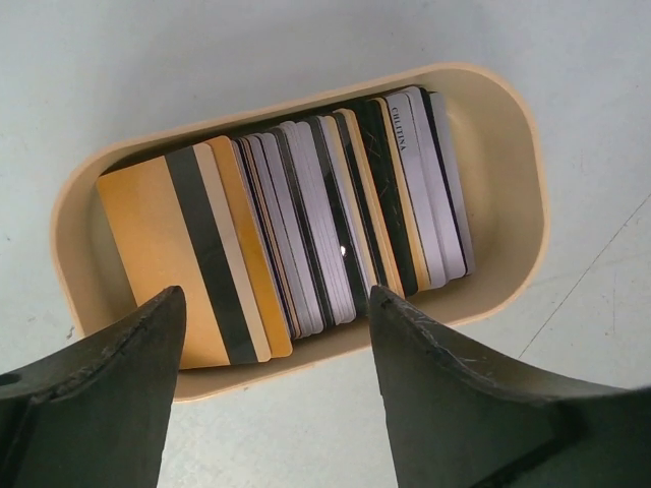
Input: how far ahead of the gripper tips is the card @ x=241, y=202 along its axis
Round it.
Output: 3 cm
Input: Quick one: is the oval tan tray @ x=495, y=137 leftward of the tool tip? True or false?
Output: false
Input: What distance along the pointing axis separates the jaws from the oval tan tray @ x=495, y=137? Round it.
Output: 7 cm
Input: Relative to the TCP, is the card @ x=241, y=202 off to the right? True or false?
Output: false
